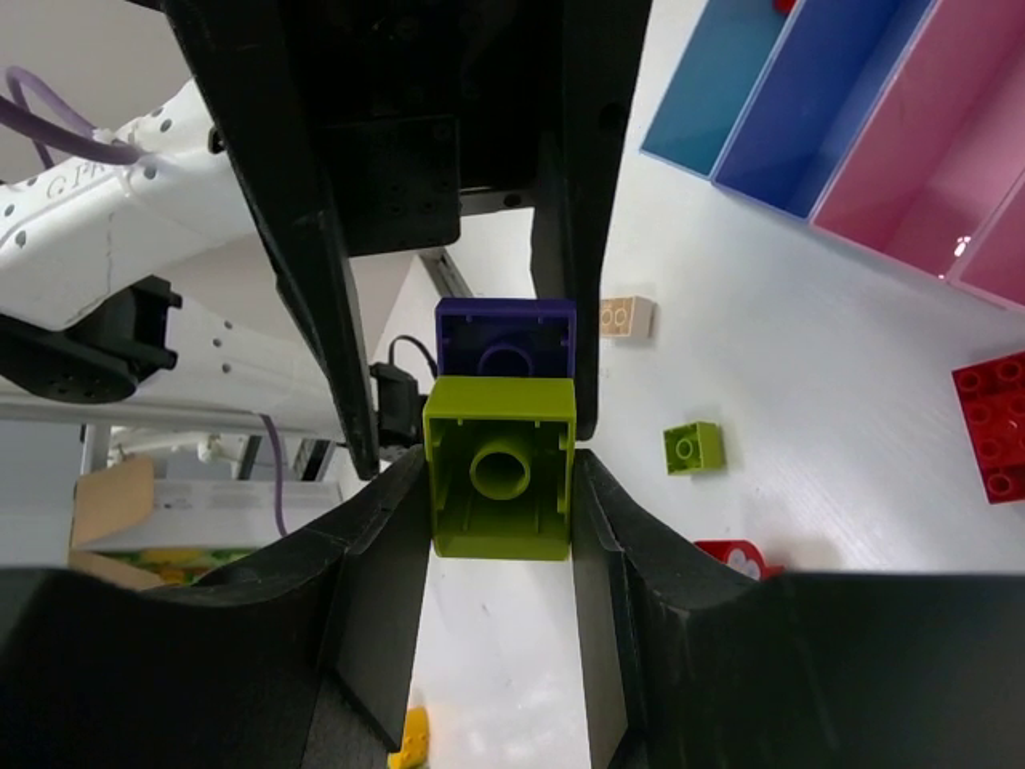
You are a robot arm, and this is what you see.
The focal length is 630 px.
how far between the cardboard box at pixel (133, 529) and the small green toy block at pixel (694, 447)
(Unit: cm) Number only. 73.4
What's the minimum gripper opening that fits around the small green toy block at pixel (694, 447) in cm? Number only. 3.7
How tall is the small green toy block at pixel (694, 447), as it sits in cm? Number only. 2.1
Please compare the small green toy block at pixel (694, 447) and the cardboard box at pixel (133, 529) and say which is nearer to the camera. small green toy block
